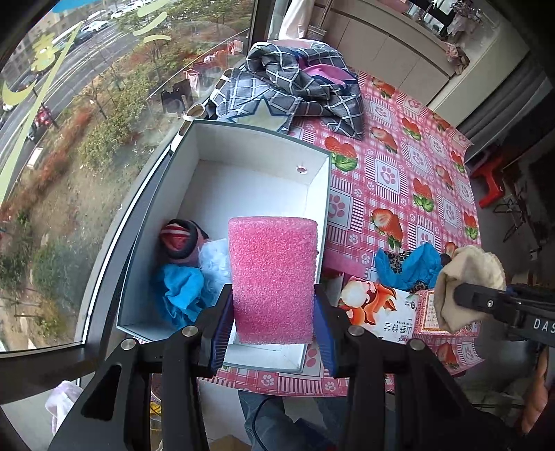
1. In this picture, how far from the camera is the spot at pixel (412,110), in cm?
Roughly 50.4 cm
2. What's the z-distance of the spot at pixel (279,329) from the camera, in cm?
Roughly 10.7 cm
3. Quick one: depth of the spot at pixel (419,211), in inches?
Roughly 16.0 in
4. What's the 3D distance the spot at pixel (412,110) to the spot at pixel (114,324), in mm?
Roughly 1277 mm
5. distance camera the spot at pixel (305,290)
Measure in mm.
Roughly 104 mm
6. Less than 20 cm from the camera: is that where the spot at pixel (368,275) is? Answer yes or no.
No
